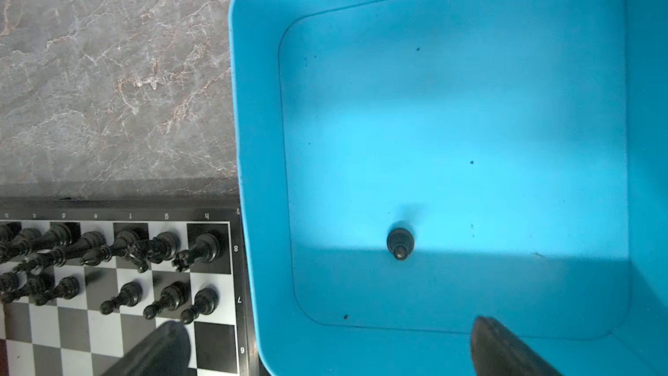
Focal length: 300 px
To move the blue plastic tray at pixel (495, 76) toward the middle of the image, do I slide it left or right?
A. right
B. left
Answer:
B
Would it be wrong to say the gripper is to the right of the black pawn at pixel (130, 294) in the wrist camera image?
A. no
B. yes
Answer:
A
